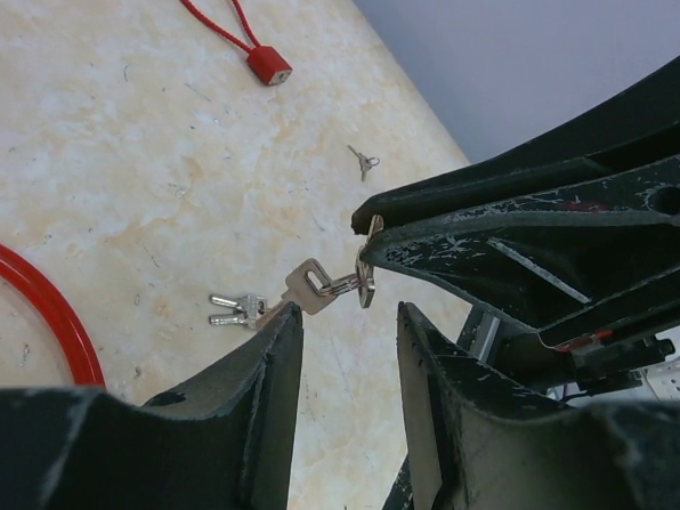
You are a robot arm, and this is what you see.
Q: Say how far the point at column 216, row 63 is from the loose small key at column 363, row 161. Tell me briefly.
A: Around 6.8 inches.
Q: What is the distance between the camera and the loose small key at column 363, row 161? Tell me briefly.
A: Roughly 18.8 inches from the viewpoint.
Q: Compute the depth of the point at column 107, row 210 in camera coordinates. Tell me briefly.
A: 10.9 inches, roughly.
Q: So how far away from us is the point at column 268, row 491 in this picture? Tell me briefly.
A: Maybe 3.3 inches.
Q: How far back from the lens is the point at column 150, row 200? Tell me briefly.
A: Maybe 11.7 inches.
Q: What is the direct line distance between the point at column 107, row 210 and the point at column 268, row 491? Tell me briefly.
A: 9.5 inches
